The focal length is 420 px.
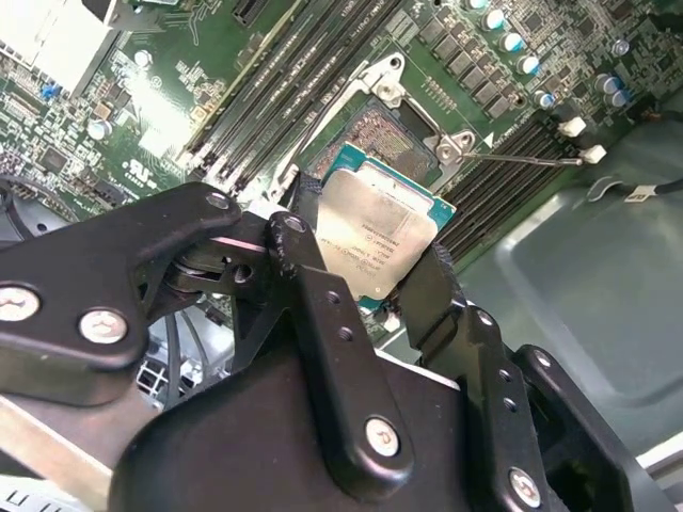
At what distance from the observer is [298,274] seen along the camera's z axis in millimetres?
92

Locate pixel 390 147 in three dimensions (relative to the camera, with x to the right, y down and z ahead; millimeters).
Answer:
(27, -57, 230)

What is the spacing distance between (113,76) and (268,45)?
0.081 m

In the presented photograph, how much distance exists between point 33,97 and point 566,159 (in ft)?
0.935

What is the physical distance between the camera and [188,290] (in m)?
0.103

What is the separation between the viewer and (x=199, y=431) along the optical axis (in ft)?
0.190

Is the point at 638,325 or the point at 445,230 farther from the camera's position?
the point at 445,230

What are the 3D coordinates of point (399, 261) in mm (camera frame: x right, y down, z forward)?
(22, 3, 155)

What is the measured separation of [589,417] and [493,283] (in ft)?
0.491

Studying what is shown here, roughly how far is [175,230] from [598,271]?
0.191 meters

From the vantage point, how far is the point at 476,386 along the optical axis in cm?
9.1

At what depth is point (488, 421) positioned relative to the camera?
0.261 feet

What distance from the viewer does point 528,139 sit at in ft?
0.758

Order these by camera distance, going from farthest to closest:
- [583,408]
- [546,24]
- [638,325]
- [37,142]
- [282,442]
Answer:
[37,142], [546,24], [638,325], [583,408], [282,442]

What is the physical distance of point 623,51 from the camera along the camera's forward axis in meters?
0.212

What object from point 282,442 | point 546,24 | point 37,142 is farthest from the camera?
point 37,142

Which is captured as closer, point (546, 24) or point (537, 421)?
point (537, 421)

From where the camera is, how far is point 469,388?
0.307 feet

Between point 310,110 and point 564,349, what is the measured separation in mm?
167

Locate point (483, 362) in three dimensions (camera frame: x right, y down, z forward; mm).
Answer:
(34, 25, 98)

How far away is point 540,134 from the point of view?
8.96 inches

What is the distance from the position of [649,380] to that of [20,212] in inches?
13.04
